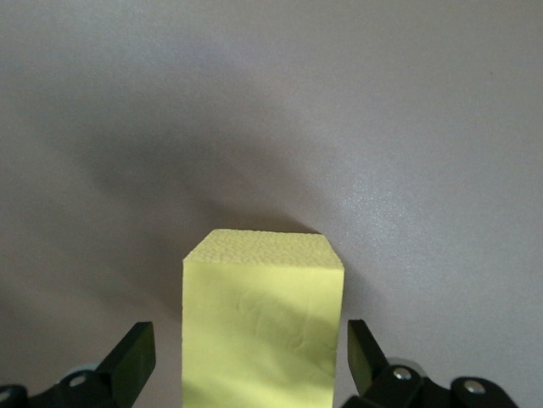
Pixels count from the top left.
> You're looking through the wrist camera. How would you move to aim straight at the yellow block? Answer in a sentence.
Pointing the fingers straight at the yellow block calls for a shift of 0.7 centimeters to the right and 3.4 centimeters up.
